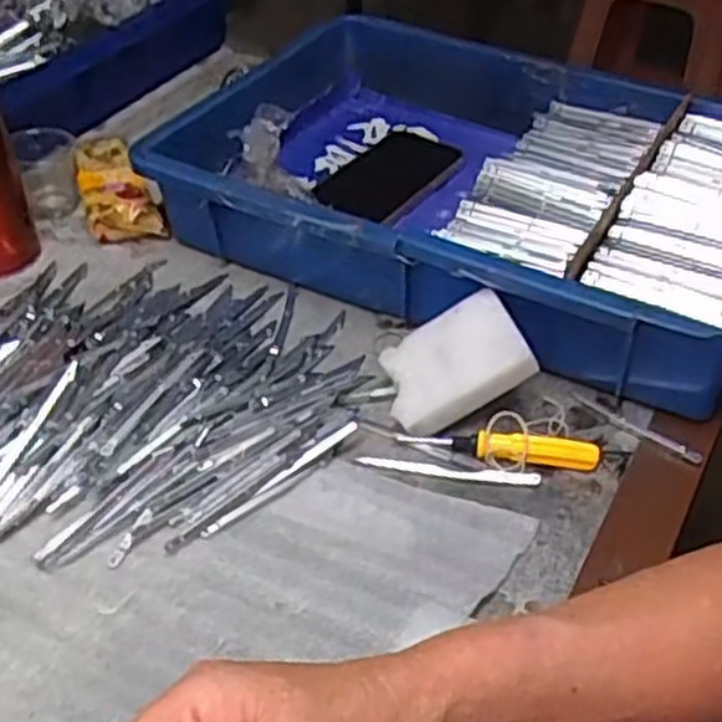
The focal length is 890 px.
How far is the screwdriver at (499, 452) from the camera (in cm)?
51.6
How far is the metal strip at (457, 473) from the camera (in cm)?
51.1
